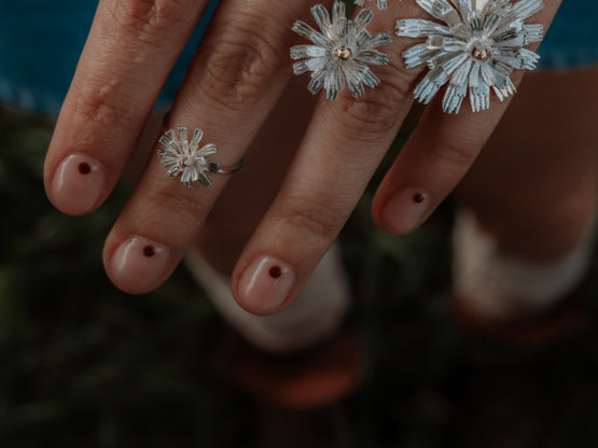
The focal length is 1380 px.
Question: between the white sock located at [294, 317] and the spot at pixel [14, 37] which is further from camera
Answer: Looks like the white sock located at [294, 317].

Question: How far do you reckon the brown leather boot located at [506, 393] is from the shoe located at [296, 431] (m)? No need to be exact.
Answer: About 0.20 m.

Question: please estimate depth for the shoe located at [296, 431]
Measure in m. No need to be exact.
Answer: About 1.24 m from the camera.

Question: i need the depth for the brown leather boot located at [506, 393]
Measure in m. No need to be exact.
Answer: The camera is 1.30 m from the brown leather boot located at [506, 393].

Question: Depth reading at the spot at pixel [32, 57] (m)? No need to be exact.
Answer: Its depth is about 0.87 m.

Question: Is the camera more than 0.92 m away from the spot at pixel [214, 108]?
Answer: No

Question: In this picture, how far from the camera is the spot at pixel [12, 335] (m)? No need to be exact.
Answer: It's about 1.35 m away.

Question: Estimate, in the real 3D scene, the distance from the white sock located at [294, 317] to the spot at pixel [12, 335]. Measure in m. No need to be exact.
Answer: 0.44 m

